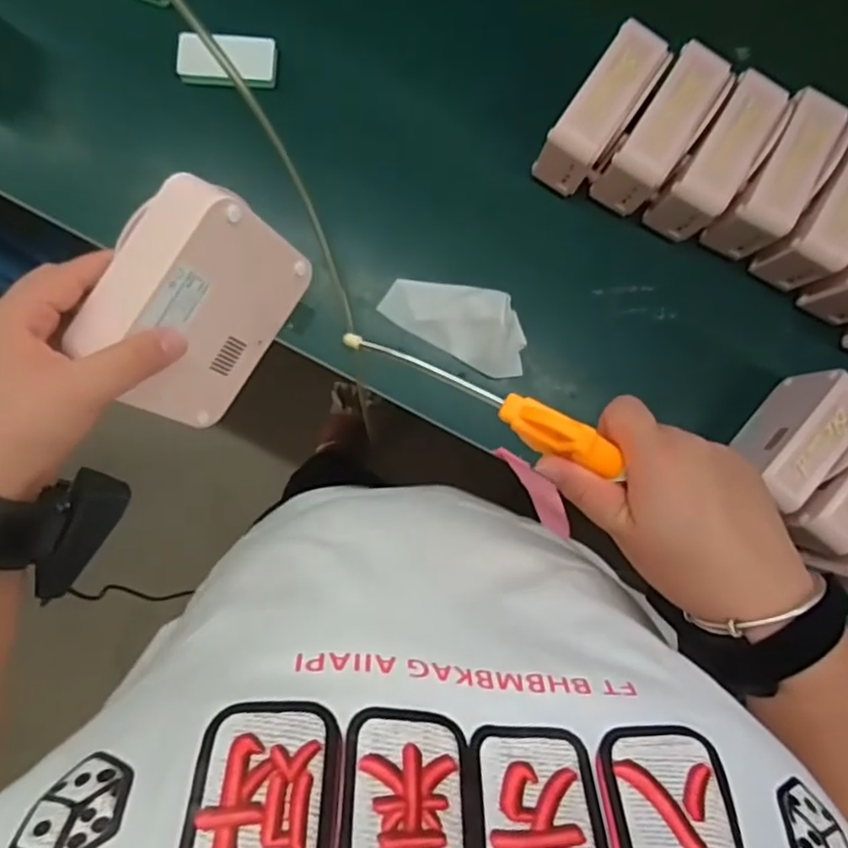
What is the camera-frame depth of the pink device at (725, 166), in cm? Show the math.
Opposite edges: (774, 83), (666, 237)
Physical size across the line of sight ≈ 17.1 cm
Size in pixels = √((774 − 666)² + (237 − 83)²) = 188 px
Focal length ≈ 670 px
Distance from the camera = focal length × physical size ÷ size in pixels = 670 × 17.1 ÷ 188 = 60.9 cm
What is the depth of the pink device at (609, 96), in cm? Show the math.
Opposite edges: (653, 33), (547, 187)
Physical size across the line of sight ≈ 16.7 cm
Size in pixels = √((653 − 547)² + (187 − 33)²) = 187 px
Distance from the camera = focal length × physical size ÷ size in pixels = 670 × 16.7 ÷ 187 = 59.8 cm
